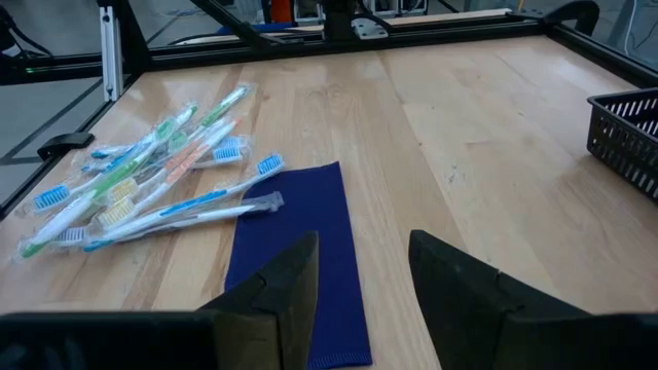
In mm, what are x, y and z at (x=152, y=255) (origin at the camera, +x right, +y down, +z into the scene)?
(-145, 56, 270)

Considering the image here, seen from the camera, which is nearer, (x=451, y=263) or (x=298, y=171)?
(x=451, y=263)

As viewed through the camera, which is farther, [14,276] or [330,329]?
[14,276]

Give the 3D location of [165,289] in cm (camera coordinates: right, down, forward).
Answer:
(-12.2, 7.6, 24.5)

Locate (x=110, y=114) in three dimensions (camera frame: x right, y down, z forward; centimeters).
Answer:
(-31.6, -10.4, 47.5)

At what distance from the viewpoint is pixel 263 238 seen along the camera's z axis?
0.273 m

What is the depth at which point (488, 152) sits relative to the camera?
34.0cm

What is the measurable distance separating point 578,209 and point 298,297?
0.961 feet

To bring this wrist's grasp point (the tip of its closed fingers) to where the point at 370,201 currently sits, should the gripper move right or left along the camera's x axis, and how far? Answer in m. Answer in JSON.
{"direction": "right", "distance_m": 0.026}

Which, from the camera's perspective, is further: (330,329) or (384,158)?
(384,158)

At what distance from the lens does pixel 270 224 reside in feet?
0.932

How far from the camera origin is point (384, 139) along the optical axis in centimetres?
37.3

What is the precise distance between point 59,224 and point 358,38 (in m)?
0.506

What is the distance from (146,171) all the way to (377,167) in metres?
0.228

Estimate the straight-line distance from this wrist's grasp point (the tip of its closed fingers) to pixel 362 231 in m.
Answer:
0.165

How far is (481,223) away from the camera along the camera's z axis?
0.270 metres

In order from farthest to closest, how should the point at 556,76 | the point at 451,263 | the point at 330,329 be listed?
1. the point at 556,76
2. the point at 330,329
3. the point at 451,263

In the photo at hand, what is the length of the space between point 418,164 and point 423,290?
0.255 meters

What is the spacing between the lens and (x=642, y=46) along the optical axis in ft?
7.945

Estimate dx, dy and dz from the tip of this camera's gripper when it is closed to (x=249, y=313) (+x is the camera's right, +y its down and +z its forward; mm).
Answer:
(-24, 3, -52)

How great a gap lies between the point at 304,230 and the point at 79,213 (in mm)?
196

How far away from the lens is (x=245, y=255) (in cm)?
26.1

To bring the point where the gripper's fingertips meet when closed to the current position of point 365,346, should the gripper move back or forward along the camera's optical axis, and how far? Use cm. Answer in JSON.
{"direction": "forward", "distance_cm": 9.3}

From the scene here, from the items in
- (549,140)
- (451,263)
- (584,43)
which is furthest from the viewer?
(584,43)

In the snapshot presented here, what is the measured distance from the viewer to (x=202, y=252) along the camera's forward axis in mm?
269

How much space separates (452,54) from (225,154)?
0.412m

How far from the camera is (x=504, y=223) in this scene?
0.880 ft
